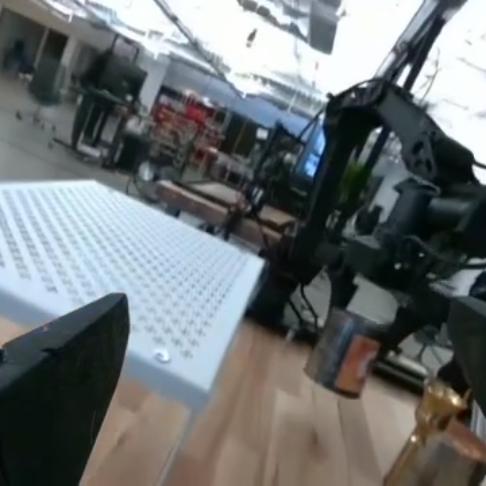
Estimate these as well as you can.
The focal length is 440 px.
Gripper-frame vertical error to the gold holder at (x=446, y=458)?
down 287 mm
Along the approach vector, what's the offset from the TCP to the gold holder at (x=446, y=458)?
236 mm
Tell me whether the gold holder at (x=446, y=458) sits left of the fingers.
nope
